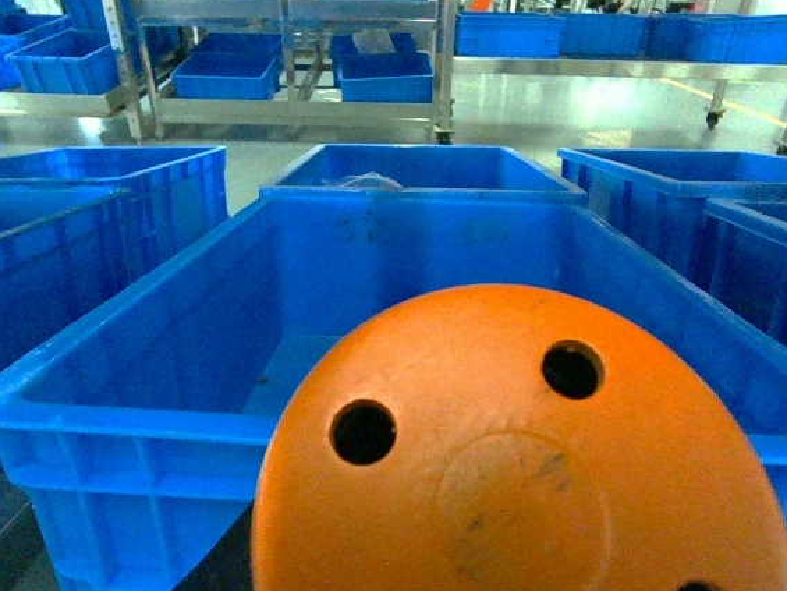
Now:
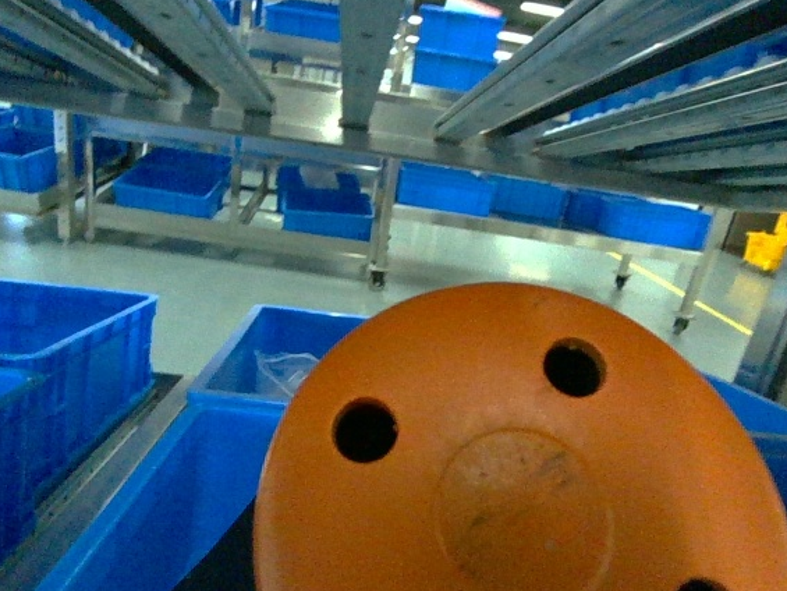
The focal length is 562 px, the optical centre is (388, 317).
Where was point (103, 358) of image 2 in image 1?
[184, 197]
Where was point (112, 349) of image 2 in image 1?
[190, 187]
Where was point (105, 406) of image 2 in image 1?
[192, 243]
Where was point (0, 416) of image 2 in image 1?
[100, 217]
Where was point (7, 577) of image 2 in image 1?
hidden
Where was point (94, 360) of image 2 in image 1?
[175, 194]
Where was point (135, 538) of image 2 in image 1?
[226, 278]
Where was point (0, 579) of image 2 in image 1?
hidden
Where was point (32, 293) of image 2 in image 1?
[113, 157]
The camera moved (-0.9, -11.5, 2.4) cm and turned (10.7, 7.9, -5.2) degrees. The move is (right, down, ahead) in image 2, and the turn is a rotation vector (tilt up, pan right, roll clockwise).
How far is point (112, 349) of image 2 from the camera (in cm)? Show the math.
In image 1: (190, 187)
Lens distortion: small
With the camera's turn undone = (190, 187) rotated by (-10.7, -7.9, 5.2) degrees = (114, 268)
Parallax in y = 268 - 349 = -81 px
Pixels from centre = 268 - 317 = -49 px
Depth = (focal length * move down - pixels from centre * move ahead) / parallax = (562 * (-11.5) - (-49) * 2.4) / (-81) = (-6463 - (-117.6)) / (-81) = -6345.4 / (-81) = 78.3 cm
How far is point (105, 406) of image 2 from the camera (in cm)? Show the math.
In image 1: (192, 243)
Lens distortion: small
With the camera's turn undone = (192, 243) rotated by (-10.7, -7.9, 5.2) degrees = (106, 325)
Parallax in y = 325 - 406 = -81 px
Pixels from centre = 325 - 317 = 8 px
Depth = (focal length * move down - pixels from centre * move ahead) / parallax = (562 * (-11.5) - 8 * 2.4) / (-81) = (-6463 - 19.2) / (-81) = -6482.2 / (-81) = 80.0 cm
